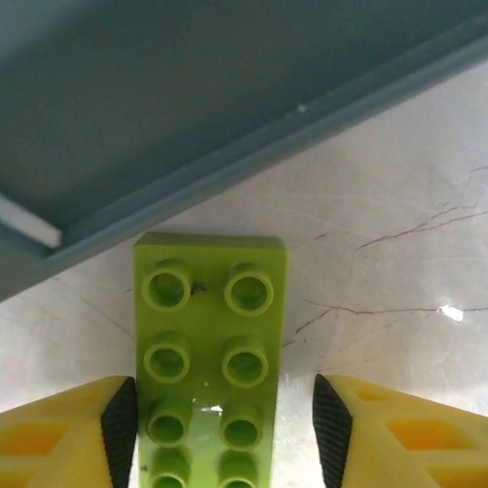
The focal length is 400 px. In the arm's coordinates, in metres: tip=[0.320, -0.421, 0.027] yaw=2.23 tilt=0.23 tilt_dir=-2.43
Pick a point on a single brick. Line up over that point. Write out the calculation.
Single brick: pixel (207, 356)
Spot straight below the gripper: (225, 396)
Error right in the picture ≈ -0.003 m
Error up in the picture ≈ 0.014 m
Picture right, in the arm's axes = (cos(yaw), sin(yaw)) = (cos(2.23), sin(2.23)) = (-0.612, 0.790)
Picture up, in the arm's axes = (-sin(yaw), cos(yaw)) = (-0.790, -0.612)
Move = error right · picture right + error up · picture up = -0.003 · (-0.612, 0.790) + 0.014 · (-0.790, -0.612) = (-0.009, -0.011) m
Target = tip + move = (0.320, -0.421) + (-0.009, -0.011) = (0.311, -0.432) m
Length of the move = √((-0.009)² + (-0.011)²) = 0.014 m
Lined up to begin with (within 0.02 m)? 0.014 < 0.02, so yes
